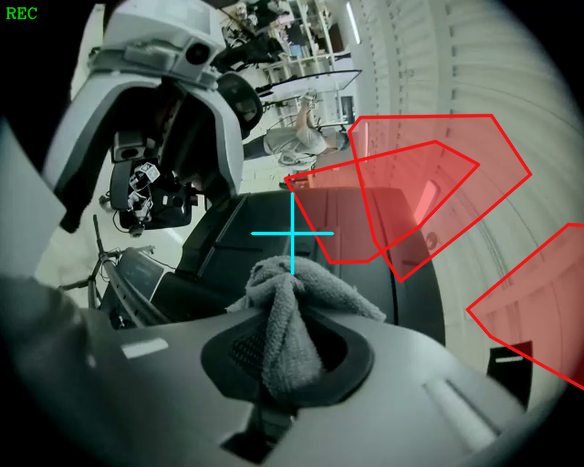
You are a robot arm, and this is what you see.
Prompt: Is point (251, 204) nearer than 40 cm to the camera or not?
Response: No.

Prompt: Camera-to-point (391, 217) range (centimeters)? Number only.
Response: 32.4

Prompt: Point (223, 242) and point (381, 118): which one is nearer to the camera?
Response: point (223, 242)

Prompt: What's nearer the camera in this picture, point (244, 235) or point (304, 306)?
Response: point (304, 306)

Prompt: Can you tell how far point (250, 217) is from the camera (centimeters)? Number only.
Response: 43.6

